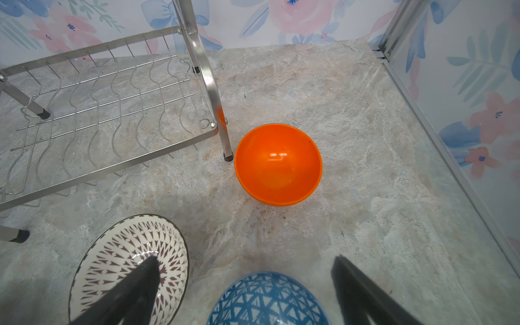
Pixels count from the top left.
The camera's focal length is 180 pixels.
Need the left-right offset of the white lattice bowl at (143, 236) wrt the fingertips. Measure in m. Number only. Positive means left.
Answer:
+0.134
Relative to the gripper, how far over to the left or right is the plain orange bowl at (279, 166), in m? Number only. Use signs: + is left.
Answer:
-0.043
